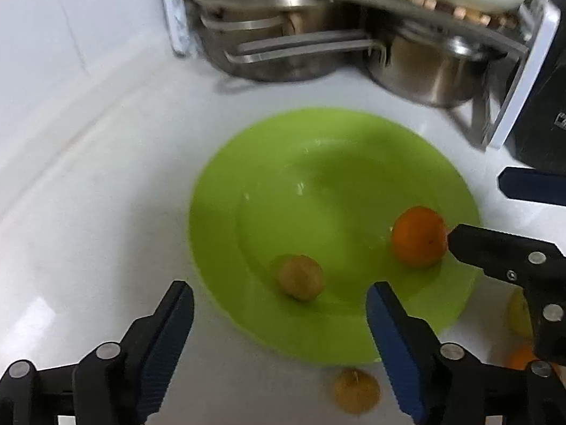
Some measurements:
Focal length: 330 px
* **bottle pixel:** no bottle in view
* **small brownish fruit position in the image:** (301, 277)
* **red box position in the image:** not in the image
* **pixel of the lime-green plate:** (337, 166)
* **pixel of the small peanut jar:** can't see any small peanut jar
